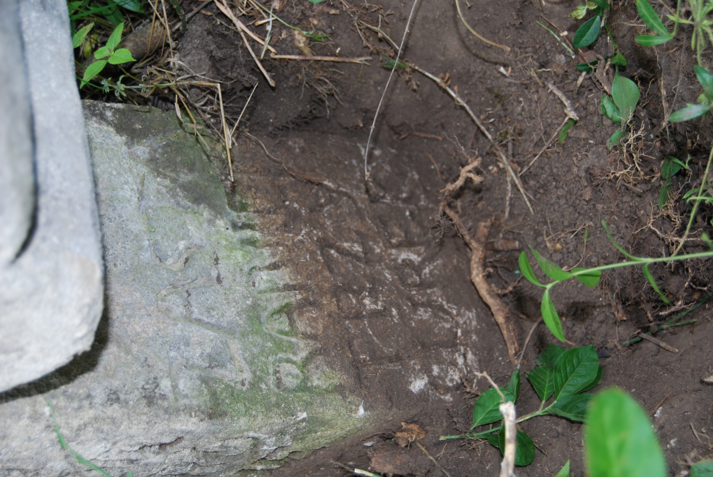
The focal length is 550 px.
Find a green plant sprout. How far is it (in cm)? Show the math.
Location: (547, 386)
Opposite edges: (441, 440), (598, 357)
Span in pixels = sqrt((598 - 441)^2 + (440 - 357)^2) = 178 px
Physical span: about 13.9 cm
Distance = focal length * physical span / span in pixels = 550 * 13.9 / 178 = 42.9 cm
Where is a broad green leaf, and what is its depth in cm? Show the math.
Location: (575, 371)
Opposite edges: (555, 398), (593, 346)
Span in pixels = sqrt((593 - 555)^2 + (398 - 346)^2) = 64 px
Physical span: about 5.0 cm
Distance = focal length * physical span / span in pixels = 550 * 5.0 / 64 = 43.0 cm
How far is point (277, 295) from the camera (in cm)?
42.0
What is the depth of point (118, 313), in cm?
37.0
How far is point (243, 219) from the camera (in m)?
0.432
